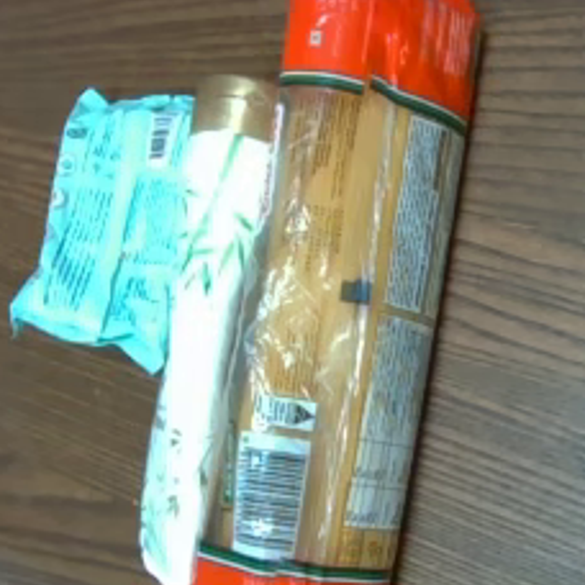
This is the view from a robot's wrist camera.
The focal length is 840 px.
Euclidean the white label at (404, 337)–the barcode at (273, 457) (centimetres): 6.9
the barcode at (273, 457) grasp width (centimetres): 2.4
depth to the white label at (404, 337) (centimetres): 32.3
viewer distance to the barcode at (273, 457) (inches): 11.9
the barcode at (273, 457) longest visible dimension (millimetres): 44
